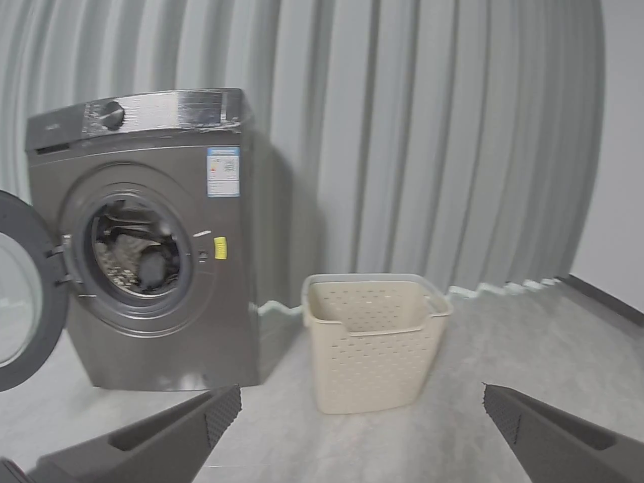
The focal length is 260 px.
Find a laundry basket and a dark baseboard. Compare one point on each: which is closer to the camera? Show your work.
Laundry basket: at (374, 322), depth: about 88.6 cm
Dark baseboard: at (595, 293), depth: about 150.2 cm
Depths: 88.6 < 150.2
Answer: laundry basket
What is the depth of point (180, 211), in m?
0.53
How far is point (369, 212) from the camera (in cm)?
119.7
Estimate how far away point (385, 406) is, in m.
0.72
